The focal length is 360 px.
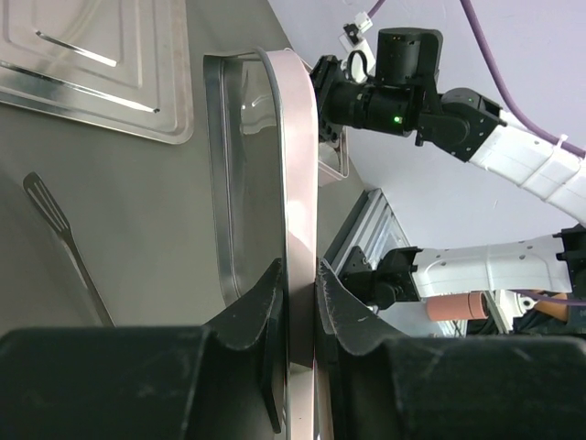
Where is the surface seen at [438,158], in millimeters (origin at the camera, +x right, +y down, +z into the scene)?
(304, -135, 773)

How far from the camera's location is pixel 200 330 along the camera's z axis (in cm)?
3.7

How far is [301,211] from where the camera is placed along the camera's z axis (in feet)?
0.363

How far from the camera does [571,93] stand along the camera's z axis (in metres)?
0.611

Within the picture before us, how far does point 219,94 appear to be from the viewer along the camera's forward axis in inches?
8.19

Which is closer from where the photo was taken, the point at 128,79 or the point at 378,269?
the point at 128,79

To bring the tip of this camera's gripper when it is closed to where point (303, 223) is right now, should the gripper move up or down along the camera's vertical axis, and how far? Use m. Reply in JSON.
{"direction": "up", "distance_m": 0.018}

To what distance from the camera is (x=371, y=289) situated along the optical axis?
591 millimetres

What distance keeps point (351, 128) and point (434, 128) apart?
43.1cm

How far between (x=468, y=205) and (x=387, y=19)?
0.430 meters

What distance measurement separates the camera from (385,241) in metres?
0.836

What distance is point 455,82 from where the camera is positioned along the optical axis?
2.193 ft

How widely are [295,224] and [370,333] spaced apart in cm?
4.6

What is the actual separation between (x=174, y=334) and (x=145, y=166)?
41.2 cm

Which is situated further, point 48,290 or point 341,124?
point 341,124

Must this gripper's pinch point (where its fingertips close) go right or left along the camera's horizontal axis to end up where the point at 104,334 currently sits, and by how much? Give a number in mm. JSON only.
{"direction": "left", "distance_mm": 20}

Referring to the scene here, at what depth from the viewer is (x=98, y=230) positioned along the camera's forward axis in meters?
0.351

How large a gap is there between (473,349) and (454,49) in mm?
738

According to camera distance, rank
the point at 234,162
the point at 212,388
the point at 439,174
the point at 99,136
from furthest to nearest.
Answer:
the point at 439,174 > the point at 99,136 > the point at 234,162 > the point at 212,388

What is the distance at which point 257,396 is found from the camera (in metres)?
0.061

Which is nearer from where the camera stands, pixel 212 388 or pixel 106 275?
pixel 212 388

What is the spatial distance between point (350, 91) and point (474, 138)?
160 millimetres

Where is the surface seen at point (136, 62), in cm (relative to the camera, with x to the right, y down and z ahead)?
(-19.3, -18.9, 42.6)

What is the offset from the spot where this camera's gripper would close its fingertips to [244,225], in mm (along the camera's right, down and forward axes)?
(-34, -16, 71)

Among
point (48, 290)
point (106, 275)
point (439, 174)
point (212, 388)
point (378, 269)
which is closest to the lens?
point (212, 388)

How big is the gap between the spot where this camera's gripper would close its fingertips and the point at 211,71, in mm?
131

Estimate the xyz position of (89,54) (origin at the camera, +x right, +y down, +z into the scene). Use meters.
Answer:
(-0.225, -0.179, 0.382)
